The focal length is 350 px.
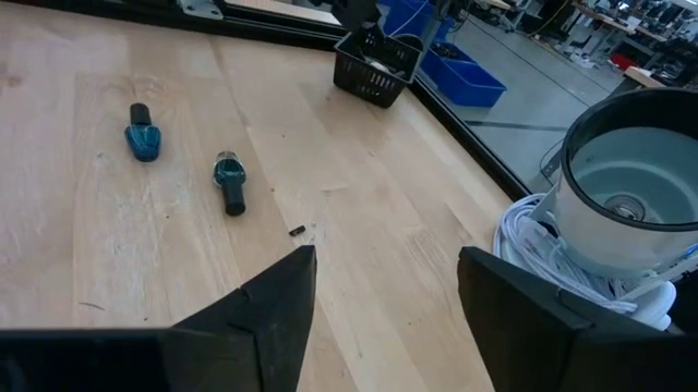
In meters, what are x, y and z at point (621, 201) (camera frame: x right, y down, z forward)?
(0.235, 0.004, 0.304)

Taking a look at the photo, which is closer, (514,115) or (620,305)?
(620,305)

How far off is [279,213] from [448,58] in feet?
10.534

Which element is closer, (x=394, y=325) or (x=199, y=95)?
(x=394, y=325)

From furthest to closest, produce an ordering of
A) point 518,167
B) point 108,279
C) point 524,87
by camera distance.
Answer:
point 524,87 → point 518,167 → point 108,279

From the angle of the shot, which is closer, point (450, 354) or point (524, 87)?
point (450, 354)

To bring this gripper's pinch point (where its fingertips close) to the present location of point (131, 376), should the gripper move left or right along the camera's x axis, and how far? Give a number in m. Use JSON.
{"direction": "left", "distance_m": 0.034}

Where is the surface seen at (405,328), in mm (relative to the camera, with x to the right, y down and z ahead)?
(40, 97, 261)

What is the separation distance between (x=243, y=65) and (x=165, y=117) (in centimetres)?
15.8

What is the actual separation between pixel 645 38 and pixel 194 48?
5.257 meters

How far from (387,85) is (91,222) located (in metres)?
0.368

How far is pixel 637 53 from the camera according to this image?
4058mm

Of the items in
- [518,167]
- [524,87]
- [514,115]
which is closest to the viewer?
[518,167]

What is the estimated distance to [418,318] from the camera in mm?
271

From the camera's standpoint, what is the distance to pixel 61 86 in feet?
1.027

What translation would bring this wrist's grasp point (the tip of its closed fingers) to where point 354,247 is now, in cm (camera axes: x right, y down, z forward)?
(-0.7, 2.4, 19.1)

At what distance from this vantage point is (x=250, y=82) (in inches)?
16.94

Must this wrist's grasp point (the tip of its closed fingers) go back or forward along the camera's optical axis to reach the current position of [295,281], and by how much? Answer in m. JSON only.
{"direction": "back", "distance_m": 0.029}

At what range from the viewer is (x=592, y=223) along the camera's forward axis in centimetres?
24.8

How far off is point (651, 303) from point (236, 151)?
380mm

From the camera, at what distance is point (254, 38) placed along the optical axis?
0.515 meters

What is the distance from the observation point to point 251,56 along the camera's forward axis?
479 mm

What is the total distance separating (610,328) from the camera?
0.058 m

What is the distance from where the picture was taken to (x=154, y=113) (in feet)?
1.085

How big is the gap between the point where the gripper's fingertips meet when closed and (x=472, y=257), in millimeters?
27

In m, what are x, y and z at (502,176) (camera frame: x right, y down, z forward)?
(0.196, -0.027, 0.454)

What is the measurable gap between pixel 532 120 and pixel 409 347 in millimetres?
3395
